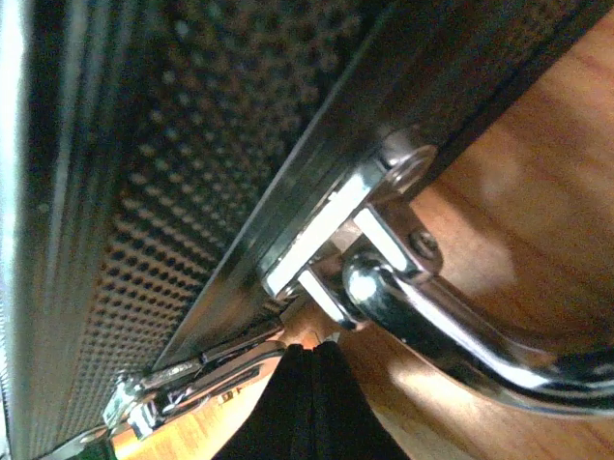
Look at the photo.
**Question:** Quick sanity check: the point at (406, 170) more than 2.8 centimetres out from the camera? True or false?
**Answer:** True.

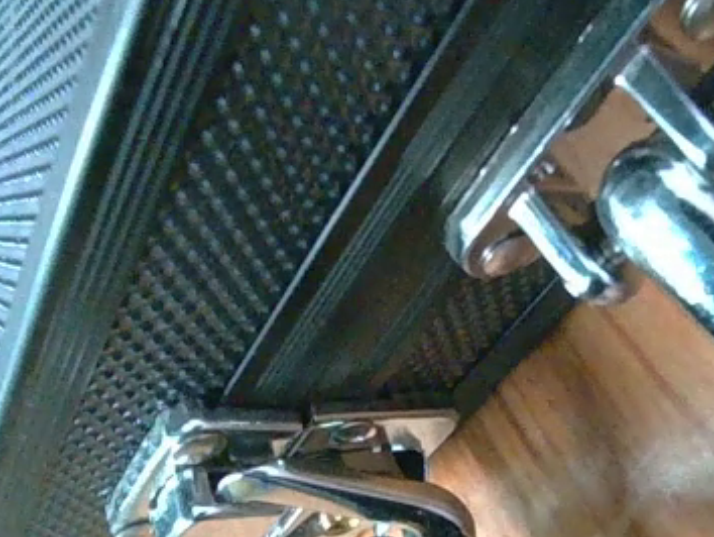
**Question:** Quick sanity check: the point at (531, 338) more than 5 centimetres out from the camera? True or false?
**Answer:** True.

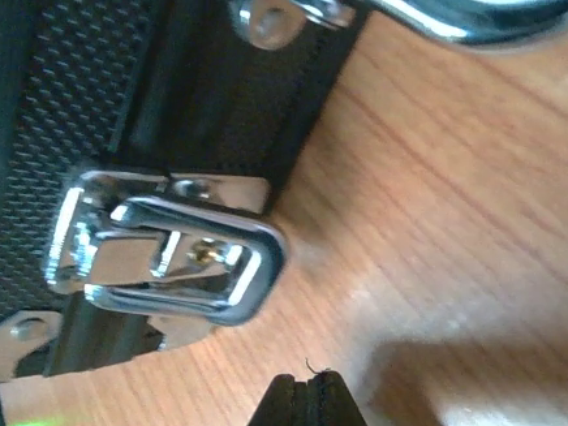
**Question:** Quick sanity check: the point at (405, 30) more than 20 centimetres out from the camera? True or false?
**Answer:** False.

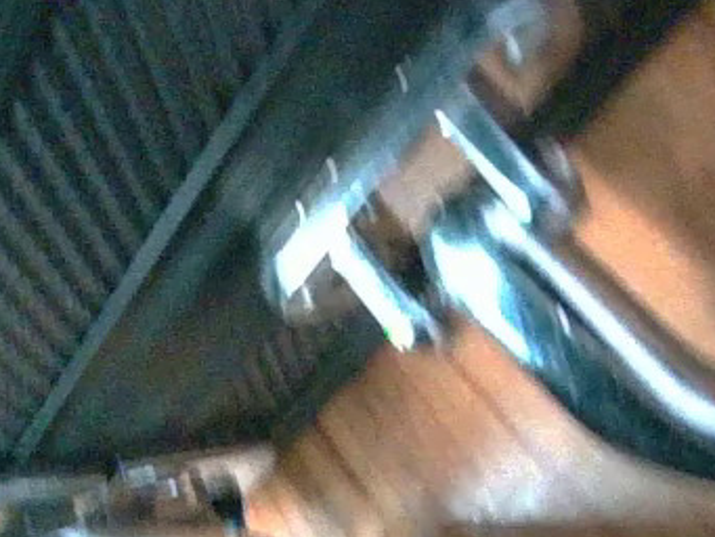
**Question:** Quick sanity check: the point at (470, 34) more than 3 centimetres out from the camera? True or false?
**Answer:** True.

